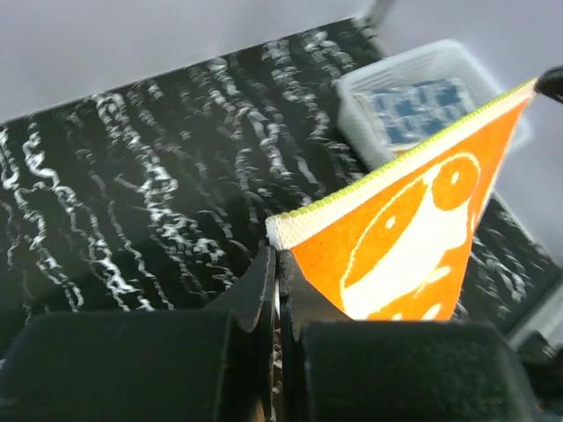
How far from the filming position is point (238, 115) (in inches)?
24.82

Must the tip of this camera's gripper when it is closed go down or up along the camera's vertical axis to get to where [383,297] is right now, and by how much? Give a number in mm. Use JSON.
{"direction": "down", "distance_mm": 40}

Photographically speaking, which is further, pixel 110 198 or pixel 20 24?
pixel 110 198

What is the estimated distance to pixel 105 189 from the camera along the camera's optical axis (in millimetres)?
522

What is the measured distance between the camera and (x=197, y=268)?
0.516 metres

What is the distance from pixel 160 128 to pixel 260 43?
0.292 m

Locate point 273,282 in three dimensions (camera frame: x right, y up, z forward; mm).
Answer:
(-3, -21, 104)

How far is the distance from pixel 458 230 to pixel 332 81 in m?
0.534

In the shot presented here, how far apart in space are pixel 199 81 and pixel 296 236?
57.5 centimetres

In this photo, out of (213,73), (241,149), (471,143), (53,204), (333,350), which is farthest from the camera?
(213,73)

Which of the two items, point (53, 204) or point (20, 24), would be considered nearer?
point (20, 24)

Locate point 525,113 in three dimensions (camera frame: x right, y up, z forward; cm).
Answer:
(48.4, 20.0, 67.6)

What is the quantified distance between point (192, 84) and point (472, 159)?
1.757 ft

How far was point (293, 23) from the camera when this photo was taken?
714 millimetres

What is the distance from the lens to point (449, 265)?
29.9 centimetres

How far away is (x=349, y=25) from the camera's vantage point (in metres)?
0.799

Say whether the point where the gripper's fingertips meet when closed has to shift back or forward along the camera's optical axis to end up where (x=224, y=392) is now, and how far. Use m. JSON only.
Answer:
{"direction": "back", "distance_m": 0.109}

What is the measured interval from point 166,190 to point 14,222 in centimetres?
21.0

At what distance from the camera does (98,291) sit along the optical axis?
0.471 metres

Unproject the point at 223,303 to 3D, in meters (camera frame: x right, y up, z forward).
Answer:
(-0.015, -0.023, 0.086)

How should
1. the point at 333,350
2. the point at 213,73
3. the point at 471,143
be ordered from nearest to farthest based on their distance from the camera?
the point at 333,350
the point at 471,143
the point at 213,73

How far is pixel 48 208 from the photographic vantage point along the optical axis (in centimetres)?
49.2

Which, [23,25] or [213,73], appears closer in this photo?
[23,25]

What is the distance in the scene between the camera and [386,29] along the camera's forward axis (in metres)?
0.845

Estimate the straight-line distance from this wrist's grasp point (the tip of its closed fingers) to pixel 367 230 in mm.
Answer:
60

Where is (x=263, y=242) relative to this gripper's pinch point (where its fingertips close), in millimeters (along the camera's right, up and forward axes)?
(-29, -26, 408)

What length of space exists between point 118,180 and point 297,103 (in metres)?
0.360
